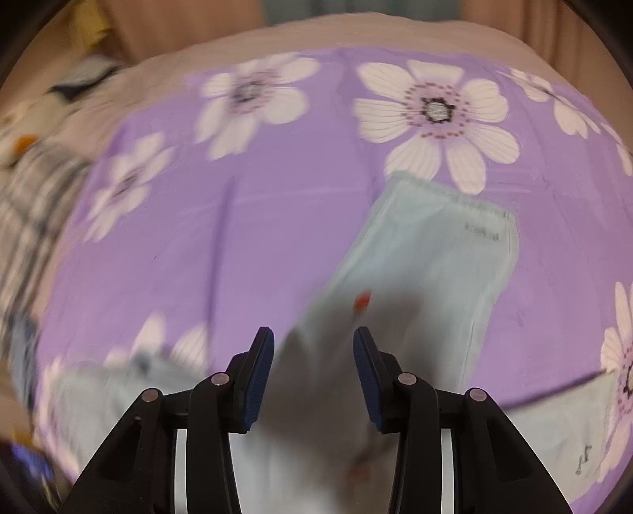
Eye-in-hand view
Query: What's the distance from my viewpoint to the spot at pixel [499, 220]?
(1) 19.5 cm
(2) 40.3 cm
(3) 83.2 cm
Result: 1
Query: What depth does the camera see the spot at pixel [211, 330] at?
(1) 13.9 cm
(2) 20.7 cm
(3) 9.3 cm
(4) 6.3 cm
Result: 2
Query: the camera and the spot at pixel [148, 375] more than 31 cm apart?
(1) Yes
(2) No
Result: 2
Query: i need the depth for the spot at pixel [383, 179]
(1) 47.6 cm
(2) 24.3 cm
Result: 2
Query: How far away does the spot at pixel [381, 122] sit from the point where this was shot?
(1) 81.9 cm
(2) 45.8 cm
(3) 25.6 cm
(4) 146.3 cm
Result: 3
Query: Say the depth of the spot at pixel [247, 177].
(1) 13.1 cm
(2) 61.4 cm
(3) 6.1 cm
(4) 28.4 cm
Result: 4
Query: Tell me how far into the scene the spot at pixel [360, 261] sits, measured from the camera.
(1) 199.2 cm
(2) 43.4 cm
(3) 93.0 cm
(4) 20.3 cm
Result: 4
Query: I'd like to know the distance between the spot at pixel [499, 220] and the spot at pixel [247, 177].
(1) 7.5 cm
(2) 29.6 cm
(3) 14.9 cm
(4) 3.7 cm
Result: 2
